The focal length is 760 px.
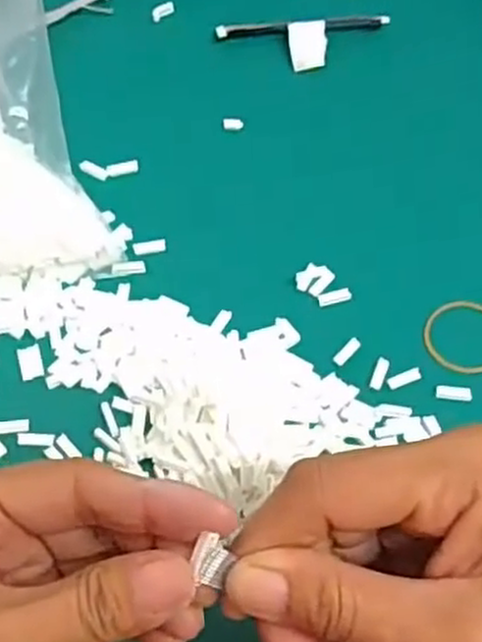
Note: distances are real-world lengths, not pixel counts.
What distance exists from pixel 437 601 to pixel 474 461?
34mm

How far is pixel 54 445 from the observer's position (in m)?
0.289

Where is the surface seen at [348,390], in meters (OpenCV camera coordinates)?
(0.043, 0.028, 0.306)

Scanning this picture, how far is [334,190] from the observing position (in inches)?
14.47

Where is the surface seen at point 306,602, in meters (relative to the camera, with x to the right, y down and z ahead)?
(0.016, 0.069, 0.181)

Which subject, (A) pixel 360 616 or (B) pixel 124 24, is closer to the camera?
(A) pixel 360 616

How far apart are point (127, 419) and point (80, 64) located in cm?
19.9

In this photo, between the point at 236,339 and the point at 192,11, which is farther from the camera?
the point at 192,11

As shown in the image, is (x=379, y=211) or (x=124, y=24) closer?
(x=379, y=211)

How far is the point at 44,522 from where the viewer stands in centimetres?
19.9

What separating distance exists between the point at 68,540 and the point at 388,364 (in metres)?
0.156

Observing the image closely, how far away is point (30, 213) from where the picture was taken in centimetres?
32.5

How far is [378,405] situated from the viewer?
302mm

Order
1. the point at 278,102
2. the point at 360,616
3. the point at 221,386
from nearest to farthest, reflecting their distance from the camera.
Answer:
the point at 360,616
the point at 221,386
the point at 278,102

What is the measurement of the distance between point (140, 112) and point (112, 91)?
20mm

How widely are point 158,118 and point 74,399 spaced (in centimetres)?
15.6

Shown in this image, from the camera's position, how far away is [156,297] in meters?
0.325

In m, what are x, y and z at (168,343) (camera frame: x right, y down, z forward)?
(-0.029, 0.009, 0.307)

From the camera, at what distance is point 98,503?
0.196 metres

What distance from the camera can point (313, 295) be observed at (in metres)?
0.330

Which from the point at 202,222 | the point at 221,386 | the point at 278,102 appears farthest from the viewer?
the point at 278,102

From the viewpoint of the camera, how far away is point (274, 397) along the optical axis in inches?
11.80

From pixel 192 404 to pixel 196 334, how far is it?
3.7 centimetres
